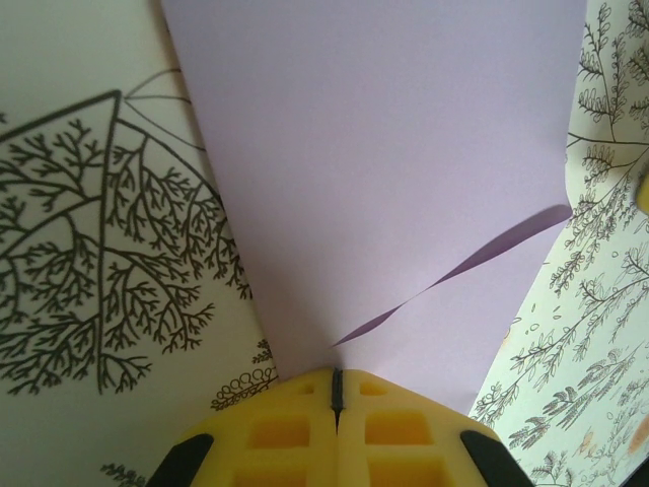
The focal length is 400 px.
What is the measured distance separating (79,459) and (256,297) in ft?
0.133

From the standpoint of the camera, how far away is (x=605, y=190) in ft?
0.439

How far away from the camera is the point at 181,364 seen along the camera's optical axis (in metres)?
0.072

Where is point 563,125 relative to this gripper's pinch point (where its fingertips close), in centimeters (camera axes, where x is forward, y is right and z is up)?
(1.5, 6.4, 6.7)

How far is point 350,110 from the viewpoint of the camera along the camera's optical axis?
2.85 inches

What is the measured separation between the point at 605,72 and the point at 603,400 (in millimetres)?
178

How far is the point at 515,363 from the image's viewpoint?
141 millimetres

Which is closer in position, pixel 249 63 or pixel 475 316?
pixel 249 63

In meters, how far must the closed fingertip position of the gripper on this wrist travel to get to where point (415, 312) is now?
0.028

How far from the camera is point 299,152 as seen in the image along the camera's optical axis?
0.230 ft

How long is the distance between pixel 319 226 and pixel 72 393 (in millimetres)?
50

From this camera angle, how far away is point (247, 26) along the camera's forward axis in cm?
5.9

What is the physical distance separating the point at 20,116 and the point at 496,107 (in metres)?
0.091

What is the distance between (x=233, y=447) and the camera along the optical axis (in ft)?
0.199

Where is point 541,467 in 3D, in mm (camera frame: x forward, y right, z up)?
(193, 105, -110)

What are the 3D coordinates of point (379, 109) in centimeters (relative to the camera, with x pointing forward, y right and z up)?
(7.6, 1.0, 2.6)

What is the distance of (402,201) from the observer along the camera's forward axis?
8.6 centimetres

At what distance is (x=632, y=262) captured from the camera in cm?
16.7

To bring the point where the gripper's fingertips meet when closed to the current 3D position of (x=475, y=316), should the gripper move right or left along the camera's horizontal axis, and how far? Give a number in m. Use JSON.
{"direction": "right", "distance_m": 0.042}

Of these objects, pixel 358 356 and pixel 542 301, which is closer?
pixel 358 356

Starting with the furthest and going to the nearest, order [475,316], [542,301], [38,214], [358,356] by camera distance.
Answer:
1. [542,301]
2. [475,316]
3. [358,356]
4. [38,214]

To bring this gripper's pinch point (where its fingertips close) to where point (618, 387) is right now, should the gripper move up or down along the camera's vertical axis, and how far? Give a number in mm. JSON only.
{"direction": "down", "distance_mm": 44}

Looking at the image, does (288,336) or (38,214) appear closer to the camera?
(38,214)

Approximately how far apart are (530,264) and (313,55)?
9.6 cm

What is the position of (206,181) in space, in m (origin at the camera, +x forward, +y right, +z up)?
(0.063, -0.020, 0.010)

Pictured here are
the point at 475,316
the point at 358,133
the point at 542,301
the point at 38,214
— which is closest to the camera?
the point at 38,214
